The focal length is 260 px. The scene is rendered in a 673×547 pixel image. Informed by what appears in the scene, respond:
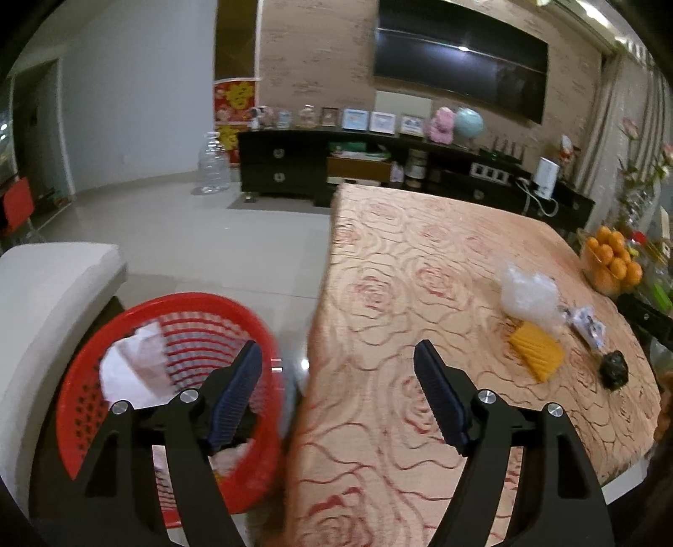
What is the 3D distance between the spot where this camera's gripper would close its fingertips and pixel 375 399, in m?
0.119

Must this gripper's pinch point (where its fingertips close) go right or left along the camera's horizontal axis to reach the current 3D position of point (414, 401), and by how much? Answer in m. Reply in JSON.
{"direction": "right", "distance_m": 0.072}

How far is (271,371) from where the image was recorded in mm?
155

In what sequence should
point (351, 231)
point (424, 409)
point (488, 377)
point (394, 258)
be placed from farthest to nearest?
point (351, 231) > point (394, 258) > point (488, 377) > point (424, 409)

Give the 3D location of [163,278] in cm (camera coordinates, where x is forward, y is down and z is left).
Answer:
(92.0, -0.7, 73.0)

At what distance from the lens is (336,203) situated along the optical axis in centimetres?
55.9

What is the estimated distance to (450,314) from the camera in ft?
1.007

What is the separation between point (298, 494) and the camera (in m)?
0.145

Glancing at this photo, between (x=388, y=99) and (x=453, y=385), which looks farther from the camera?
(x=388, y=99)

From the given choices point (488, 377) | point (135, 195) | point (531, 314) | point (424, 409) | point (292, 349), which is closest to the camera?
point (424, 409)

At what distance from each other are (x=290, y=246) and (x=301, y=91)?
113.2cm

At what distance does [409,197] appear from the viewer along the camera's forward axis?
606 mm

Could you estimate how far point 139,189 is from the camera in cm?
175.4

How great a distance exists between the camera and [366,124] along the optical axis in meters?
1.200

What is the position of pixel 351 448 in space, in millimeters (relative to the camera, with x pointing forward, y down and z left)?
(180, 137, -11)

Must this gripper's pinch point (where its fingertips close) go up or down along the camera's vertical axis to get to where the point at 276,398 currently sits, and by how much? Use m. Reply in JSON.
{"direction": "down", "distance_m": 0.034}

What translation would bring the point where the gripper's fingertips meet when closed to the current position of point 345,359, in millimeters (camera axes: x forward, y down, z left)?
(119, 44, -9)

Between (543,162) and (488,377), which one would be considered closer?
(488,377)

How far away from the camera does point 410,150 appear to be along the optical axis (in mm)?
1364

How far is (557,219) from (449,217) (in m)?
1.369

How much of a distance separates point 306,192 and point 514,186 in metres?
1.212

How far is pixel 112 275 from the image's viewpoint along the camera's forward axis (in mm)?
353

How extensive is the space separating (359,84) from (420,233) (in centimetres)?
146.1

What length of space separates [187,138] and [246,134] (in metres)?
0.880

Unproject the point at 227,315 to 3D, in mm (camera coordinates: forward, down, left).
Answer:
(212, 31, 96)

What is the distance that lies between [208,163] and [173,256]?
2.743 feet

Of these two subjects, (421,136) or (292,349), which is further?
(421,136)
